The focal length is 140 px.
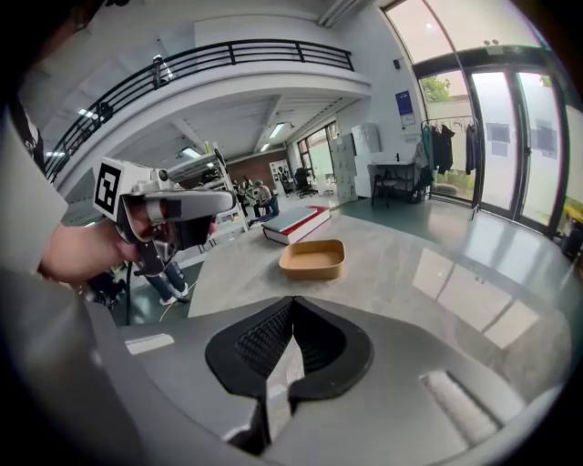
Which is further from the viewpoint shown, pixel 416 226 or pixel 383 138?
pixel 383 138

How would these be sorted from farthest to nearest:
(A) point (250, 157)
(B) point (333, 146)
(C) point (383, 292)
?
(A) point (250, 157)
(B) point (333, 146)
(C) point (383, 292)

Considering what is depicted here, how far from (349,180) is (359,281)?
12.027 feet

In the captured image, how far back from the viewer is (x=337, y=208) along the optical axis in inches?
126.92

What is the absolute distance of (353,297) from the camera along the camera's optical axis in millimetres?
249

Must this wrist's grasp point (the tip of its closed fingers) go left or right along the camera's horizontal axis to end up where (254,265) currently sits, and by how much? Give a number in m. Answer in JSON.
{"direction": "left", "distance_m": 0.125}

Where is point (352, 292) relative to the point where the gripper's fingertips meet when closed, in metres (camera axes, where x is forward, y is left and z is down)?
(0.152, -0.129, 0.079)

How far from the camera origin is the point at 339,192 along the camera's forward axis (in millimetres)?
3998

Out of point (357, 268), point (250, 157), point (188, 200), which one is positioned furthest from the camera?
point (250, 157)

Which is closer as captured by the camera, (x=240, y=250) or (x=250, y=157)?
(x=240, y=250)

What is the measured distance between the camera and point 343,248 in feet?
1.076

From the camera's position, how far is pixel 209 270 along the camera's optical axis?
0.465 metres

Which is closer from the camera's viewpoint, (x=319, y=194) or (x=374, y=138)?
(x=374, y=138)

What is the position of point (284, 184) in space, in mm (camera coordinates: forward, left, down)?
(5238, 381, -1780)

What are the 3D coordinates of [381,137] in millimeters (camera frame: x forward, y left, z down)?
(2404, -1921, -2031)

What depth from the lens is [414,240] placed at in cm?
33.2

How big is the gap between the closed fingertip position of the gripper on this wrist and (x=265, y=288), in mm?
255

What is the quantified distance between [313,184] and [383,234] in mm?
5457

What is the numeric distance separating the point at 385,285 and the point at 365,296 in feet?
0.174

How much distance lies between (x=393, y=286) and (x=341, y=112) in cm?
446.8

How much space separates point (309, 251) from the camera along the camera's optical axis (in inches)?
16.10

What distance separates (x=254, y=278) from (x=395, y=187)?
3196 mm

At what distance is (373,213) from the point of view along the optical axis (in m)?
2.206

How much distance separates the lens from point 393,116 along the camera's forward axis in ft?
6.261

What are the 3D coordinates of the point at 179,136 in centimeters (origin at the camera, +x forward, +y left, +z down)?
(225.7, 264.9, -214.6)

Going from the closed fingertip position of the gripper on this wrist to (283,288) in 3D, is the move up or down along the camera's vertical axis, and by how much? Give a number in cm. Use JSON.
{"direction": "down", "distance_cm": 9.2}

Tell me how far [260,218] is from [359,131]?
304.6 centimetres
